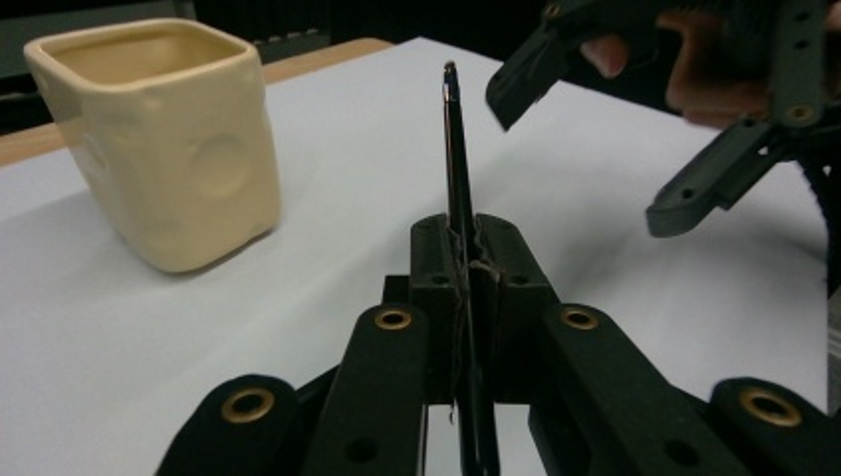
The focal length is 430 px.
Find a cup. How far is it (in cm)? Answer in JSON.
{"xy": [153, 88], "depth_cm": 17.6}
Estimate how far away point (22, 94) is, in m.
1.604
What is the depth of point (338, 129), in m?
0.389
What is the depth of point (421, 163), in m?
0.355
